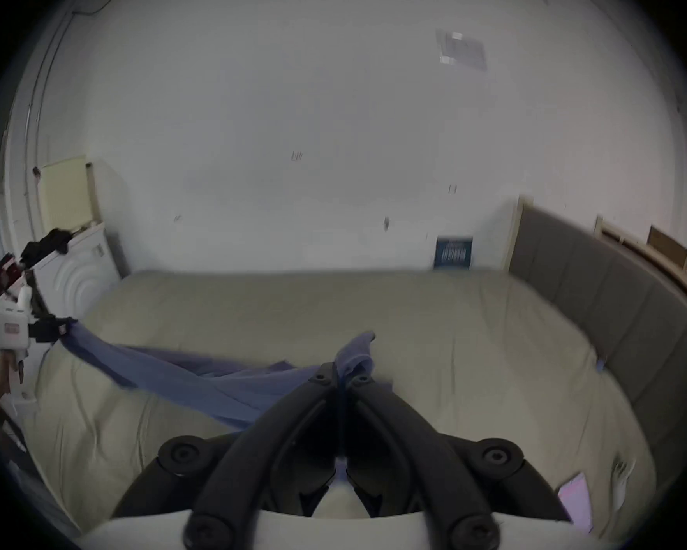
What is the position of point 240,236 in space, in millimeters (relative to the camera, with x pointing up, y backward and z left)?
(162, -871, 438)

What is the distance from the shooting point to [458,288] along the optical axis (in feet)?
2.308

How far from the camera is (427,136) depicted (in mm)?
675

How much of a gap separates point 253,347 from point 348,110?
0.814 m

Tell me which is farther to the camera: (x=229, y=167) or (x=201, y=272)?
(x=201, y=272)

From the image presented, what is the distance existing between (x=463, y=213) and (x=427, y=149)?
298 mm

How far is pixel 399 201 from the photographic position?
2.611ft

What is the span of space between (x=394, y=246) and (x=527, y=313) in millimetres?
557

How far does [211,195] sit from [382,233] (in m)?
0.737

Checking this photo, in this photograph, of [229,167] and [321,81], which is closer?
[321,81]

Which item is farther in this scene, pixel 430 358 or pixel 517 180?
pixel 517 180

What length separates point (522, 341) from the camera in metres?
0.431

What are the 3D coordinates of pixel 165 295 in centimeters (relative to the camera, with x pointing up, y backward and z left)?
(-9.1, -72.5, 73.8)

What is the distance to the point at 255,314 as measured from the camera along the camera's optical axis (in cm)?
62.5

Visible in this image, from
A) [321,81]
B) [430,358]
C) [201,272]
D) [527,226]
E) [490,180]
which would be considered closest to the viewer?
[430,358]

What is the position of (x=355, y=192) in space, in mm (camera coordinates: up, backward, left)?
(308, -786, -44)

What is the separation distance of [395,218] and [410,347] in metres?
0.521

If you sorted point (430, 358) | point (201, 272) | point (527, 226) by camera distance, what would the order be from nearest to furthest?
point (430, 358) → point (527, 226) → point (201, 272)

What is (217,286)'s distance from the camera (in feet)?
2.621

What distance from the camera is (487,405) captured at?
31.5 centimetres

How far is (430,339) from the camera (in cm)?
50.1

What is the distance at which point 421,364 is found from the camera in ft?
1.430

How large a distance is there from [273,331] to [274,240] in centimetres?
44.5
